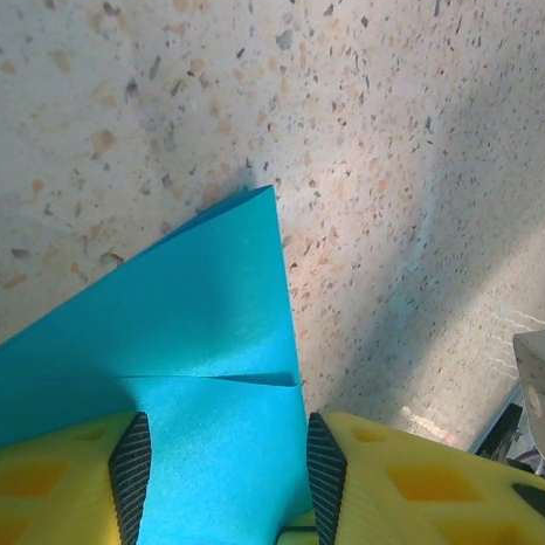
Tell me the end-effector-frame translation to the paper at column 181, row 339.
The move is 0.9 centimeters left, 1.7 centimeters up and 0.8 centimeters forward.
